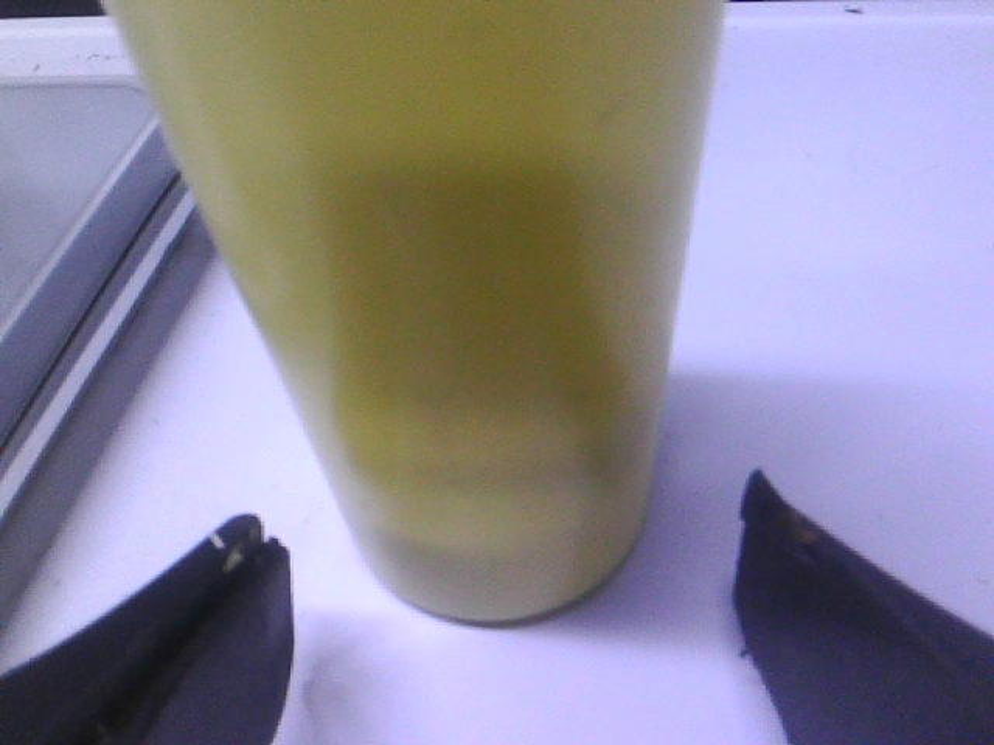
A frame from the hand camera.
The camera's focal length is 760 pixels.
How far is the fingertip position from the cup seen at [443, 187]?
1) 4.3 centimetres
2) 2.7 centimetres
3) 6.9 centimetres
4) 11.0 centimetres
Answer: 3)
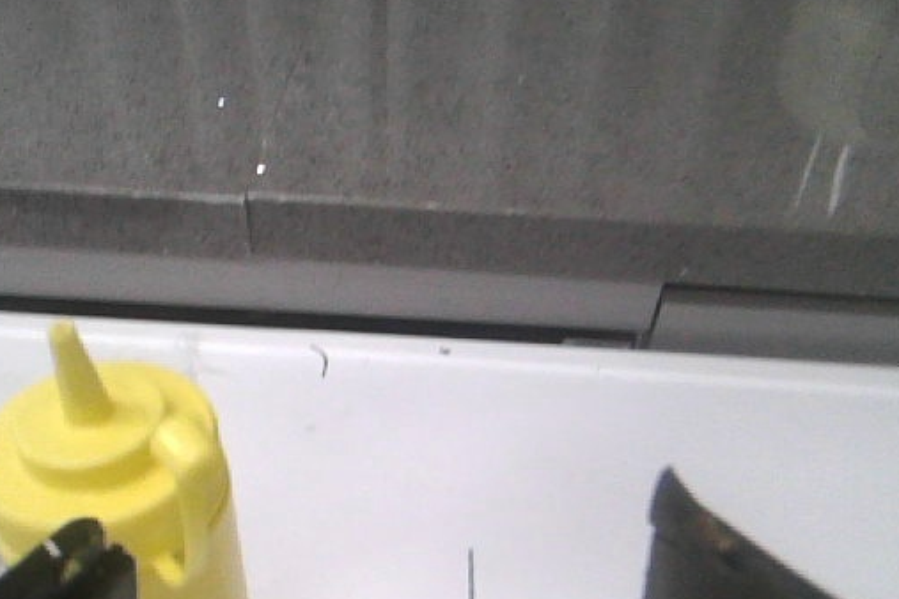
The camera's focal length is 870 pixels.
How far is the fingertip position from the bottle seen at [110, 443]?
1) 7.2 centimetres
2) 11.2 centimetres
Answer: 2)
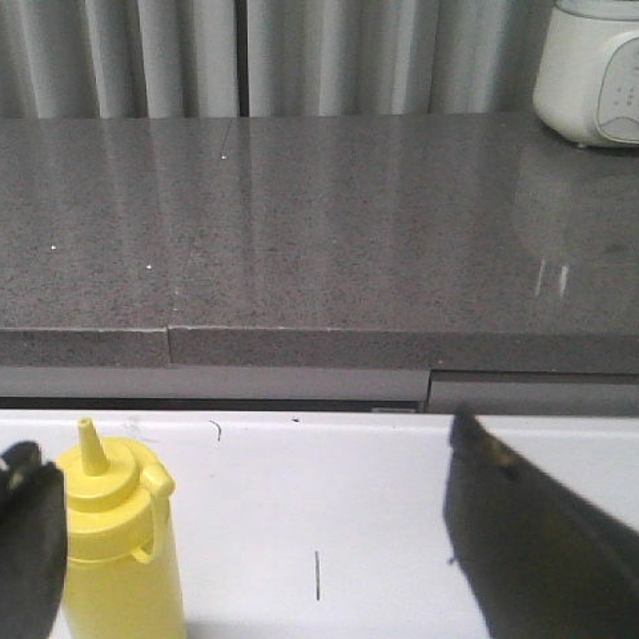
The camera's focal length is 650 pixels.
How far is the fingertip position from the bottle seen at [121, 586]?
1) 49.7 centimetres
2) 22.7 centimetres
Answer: 2)
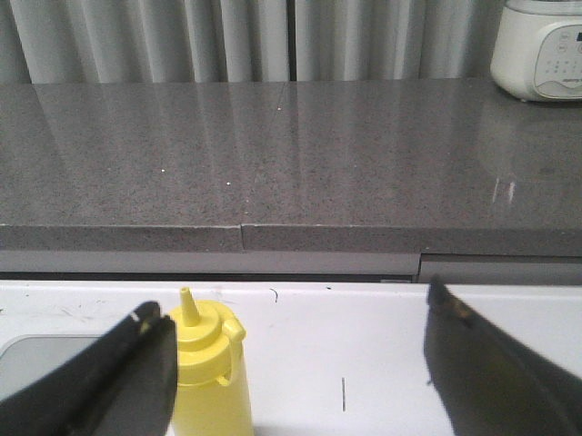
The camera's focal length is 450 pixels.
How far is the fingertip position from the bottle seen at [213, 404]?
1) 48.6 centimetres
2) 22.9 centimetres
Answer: 2)
